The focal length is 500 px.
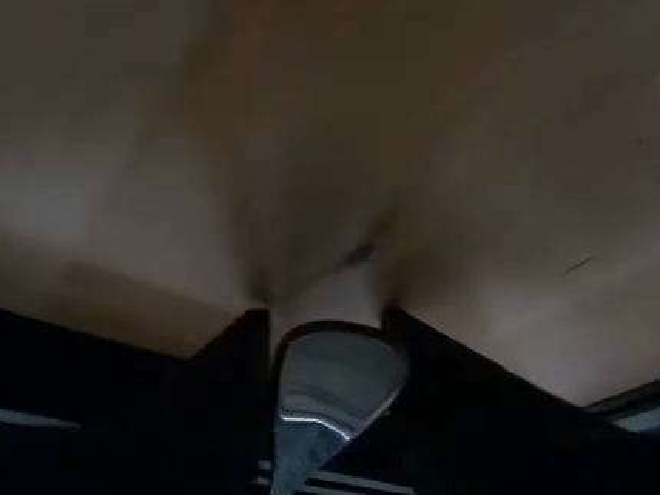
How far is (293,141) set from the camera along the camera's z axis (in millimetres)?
67

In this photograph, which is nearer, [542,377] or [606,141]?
[606,141]

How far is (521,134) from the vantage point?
7.0cm

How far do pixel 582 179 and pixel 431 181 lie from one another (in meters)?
0.023

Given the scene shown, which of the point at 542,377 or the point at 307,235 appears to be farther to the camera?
the point at 542,377

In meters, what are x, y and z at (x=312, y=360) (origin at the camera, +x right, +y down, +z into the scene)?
(-0.003, 0.020, 0.089)

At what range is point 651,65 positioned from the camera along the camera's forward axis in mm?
64

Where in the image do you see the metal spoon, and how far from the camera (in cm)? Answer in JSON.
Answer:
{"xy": [315, 403], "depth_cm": 9.3}

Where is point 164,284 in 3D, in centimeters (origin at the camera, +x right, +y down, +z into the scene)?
(-3.1, 0.7, 9.1)

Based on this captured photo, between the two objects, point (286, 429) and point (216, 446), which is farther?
point (286, 429)

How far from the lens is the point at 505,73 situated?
0.062 m

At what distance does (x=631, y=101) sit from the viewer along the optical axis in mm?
68

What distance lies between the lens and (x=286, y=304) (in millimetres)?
99

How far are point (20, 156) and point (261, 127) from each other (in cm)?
3.3

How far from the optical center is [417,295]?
0.101 meters

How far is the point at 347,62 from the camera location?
5.9 cm
